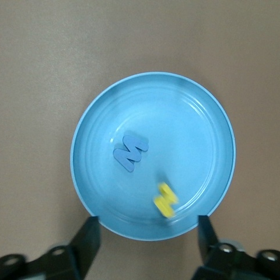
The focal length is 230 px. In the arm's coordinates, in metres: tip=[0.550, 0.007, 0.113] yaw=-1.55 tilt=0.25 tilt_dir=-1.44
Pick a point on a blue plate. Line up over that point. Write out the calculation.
Blue plate: at (198, 133)
Where the gripper would land: (130, 181)
Gap right in the image: about 0.089 m
Gap up in the image: about 0.056 m
Image right, in the arm's axes = (cos(yaw), sin(yaw)) = (cos(-1.55), sin(-1.55)) = (0.021, -1.000)
Image up, in the arm's axes = (-sin(yaw), cos(yaw)) = (1.000, 0.021)
Move = gap right * image right + gap up * image up = 0.089 * (0.021, -1.000) + 0.056 * (1.000, 0.021) = (0.058, -0.088) m
New position = tip + move = (0.550, 0.007) + (0.058, -0.088) = (0.608, -0.081) m
Distance to move = sqrt(0.058^2 + (-0.088)^2) = 0.105 m
Lined up before moving (within 0.02 m)? 0.105 >= 0.02, so no
